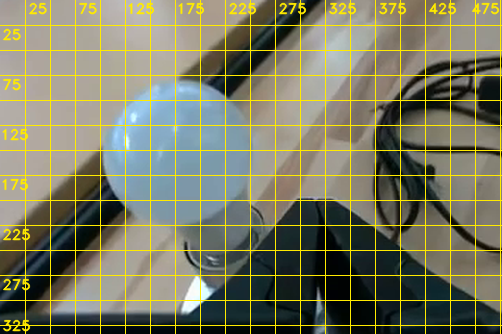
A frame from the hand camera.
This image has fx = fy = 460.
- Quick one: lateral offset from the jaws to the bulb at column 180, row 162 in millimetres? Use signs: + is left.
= +46
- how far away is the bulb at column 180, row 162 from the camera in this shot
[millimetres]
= 174
